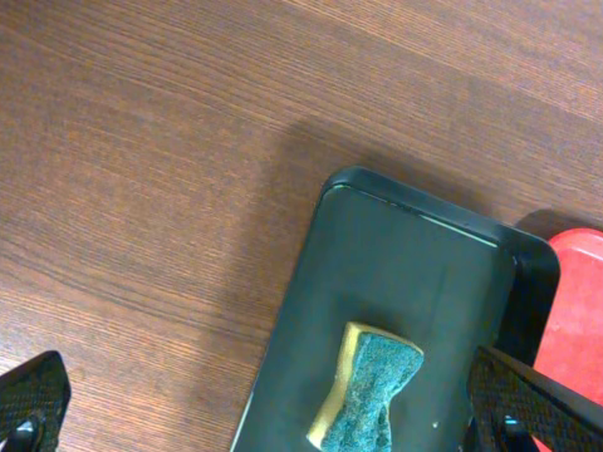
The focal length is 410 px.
Input: Using the camera on my hand, how far up or down is the sponge @ x=367, y=402 from where I point? [cm] Reply in plain English.
Output: In the end effector frame, the vertical misalignment between the approach axis and the sponge @ x=367, y=402 is 16.6 cm down.
Input: fingertips to the sponge @ x=367, y=402, forward component along the tool axis only? [cm] Reply in plain English.
Output: The along-axis distance from the fingertips to the sponge @ x=367, y=402 works out to 13.3 cm.
Input: Relative to the gripper, how far over to the left or right is the sponge @ x=367, y=402? [cm] Reply in plain English.
Output: Compared with the fingertips, the sponge @ x=367, y=402 sits off to the side by 6.8 cm to the right.
